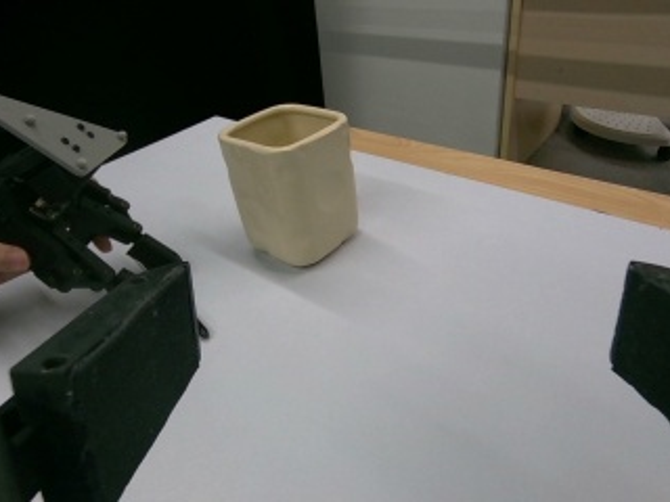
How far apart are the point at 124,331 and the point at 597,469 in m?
0.238

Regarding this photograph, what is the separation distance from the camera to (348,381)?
11.02 inches

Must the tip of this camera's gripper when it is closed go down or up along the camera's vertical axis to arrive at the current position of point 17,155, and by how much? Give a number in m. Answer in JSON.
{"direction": "up", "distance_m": 0.068}

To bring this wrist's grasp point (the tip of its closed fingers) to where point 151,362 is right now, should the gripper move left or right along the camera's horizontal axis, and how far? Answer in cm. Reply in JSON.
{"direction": "left", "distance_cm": 4.6}

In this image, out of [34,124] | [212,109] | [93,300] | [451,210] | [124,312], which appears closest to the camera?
[124,312]

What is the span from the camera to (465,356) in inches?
11.13

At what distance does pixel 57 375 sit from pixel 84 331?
0.010 metres

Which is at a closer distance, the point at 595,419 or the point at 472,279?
the point at 595,419

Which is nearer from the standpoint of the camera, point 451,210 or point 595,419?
point 595,419

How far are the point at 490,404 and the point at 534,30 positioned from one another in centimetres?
138.9

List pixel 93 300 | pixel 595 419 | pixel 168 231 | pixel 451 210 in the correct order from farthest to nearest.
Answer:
pixel 168 231 > pixel 451 210 > pixel 93 300 > pixel 595 419

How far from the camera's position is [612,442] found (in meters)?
0.225

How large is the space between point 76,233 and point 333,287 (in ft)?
0.649

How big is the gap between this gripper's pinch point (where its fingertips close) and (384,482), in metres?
0.159

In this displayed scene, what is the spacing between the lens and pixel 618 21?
3.811 ft

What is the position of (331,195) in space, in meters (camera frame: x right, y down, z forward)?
(-0.002, -0.043, 0.351)

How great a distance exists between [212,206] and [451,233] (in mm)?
249

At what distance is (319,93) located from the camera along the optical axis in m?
1.676

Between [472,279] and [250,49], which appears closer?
[472,279]

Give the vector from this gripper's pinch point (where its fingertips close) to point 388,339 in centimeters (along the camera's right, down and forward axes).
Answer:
(2.0, 5.1, 19.2)

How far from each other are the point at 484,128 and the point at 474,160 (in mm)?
1079

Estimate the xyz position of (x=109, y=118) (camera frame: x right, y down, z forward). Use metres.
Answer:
(-0.552, -0.328, 1.150)

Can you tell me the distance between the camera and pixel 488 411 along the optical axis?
0.250 meters

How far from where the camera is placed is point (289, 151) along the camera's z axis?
0.311 meters

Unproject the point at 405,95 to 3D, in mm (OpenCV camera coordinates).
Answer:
(253, -559, 1613)

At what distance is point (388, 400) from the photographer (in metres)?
0.265

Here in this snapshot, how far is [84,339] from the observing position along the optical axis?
6.4 cm
